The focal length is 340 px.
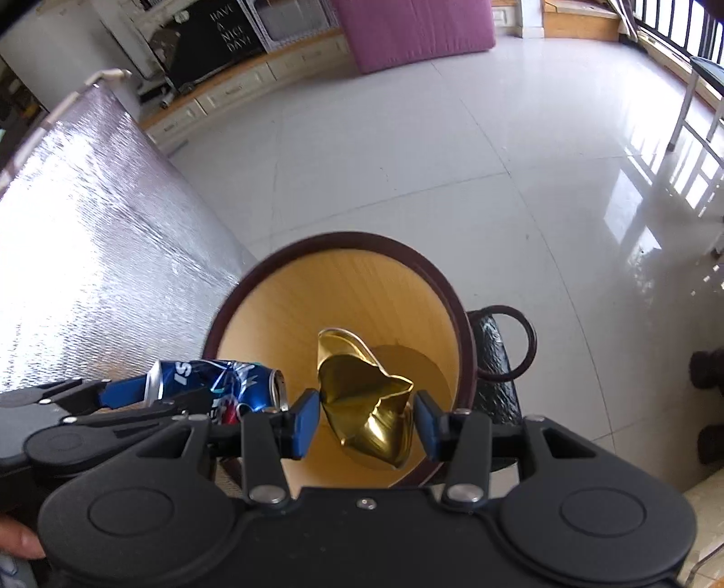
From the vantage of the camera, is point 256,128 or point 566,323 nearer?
point 566,323

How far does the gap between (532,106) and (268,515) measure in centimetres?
145.8

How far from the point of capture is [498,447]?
0.279ft

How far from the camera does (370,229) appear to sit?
3.156ft

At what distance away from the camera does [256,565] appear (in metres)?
0.041

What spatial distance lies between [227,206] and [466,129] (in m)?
0.959

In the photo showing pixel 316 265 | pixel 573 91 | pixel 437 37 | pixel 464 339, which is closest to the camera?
pixel 464 339

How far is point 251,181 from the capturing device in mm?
1237

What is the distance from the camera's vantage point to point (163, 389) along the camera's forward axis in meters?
0.175

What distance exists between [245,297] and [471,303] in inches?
23.61

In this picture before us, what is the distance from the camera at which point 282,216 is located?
3.579 feet

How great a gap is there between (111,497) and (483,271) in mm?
858

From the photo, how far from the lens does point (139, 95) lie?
1504mm

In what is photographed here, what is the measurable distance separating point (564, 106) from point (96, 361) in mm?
1569

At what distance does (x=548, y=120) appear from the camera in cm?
98.0

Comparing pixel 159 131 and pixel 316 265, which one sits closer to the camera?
pixel 316 265

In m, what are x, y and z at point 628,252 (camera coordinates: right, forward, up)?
(0.718, 0.718, 0.170)

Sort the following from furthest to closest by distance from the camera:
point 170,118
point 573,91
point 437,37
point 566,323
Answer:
point 170,118, point 437,37, point 573,91, point 566,323

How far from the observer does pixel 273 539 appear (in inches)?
1.84

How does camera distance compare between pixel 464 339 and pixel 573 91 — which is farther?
pixel 573 91

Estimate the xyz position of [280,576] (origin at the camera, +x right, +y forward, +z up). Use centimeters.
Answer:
(-1.4, 4.1, -4.3)

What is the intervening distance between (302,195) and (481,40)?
1239 millimetres

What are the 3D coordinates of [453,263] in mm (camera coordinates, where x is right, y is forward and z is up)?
(217, 851, 131)
